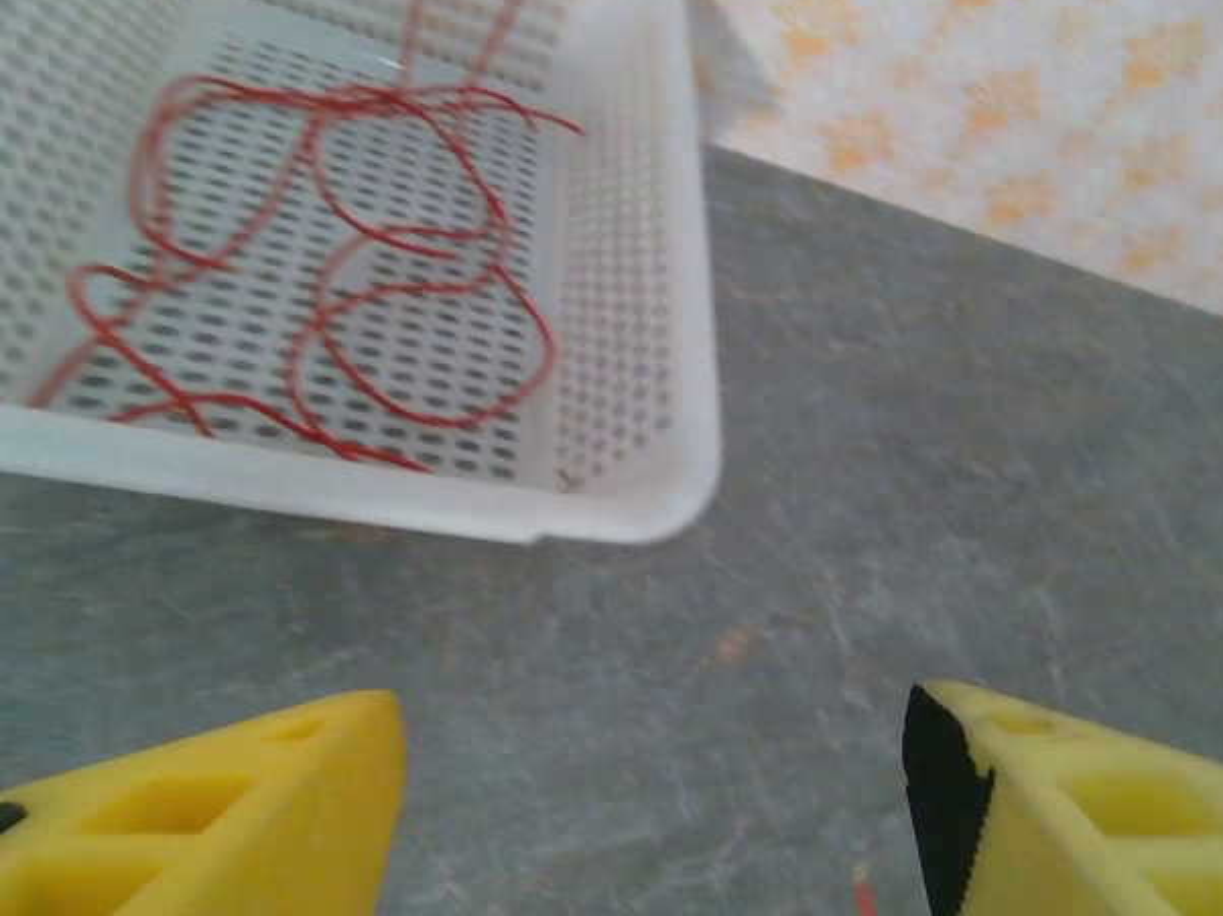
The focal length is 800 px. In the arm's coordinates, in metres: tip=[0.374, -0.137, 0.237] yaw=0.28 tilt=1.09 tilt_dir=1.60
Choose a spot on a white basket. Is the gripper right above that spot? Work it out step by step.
White basket: pixel (606, 458)
Where the gripper would land: (371, 869)
Error right in the image ≈ 0.054 m
Error up in the image ≈ 0.137 m
Image right, in the arm's axes = (cos(yaw), sin(yaw)) = (cos(0.28), sin(0.28)) = (0.961, 0.276)
Image up, in the arm's axes = (-sin(yaw), cos(yaw)) = (-0.276, 0.961)
Move = error right * image right + error up * image up = 0.054 * (0.961, 0.276) + 0.137 * (-0.276, 0.961) = (0.014, 0.147) m
Goal = tip + move = (0.374, -0.137) + (0.014, 0.147) = (0.388, 0.010) m
Distance to move = sqrt(0.014^2 + 0.147^2) = 0.148 m
Lined up (within 0.02 m)? 0.148 >= 0.02, so no
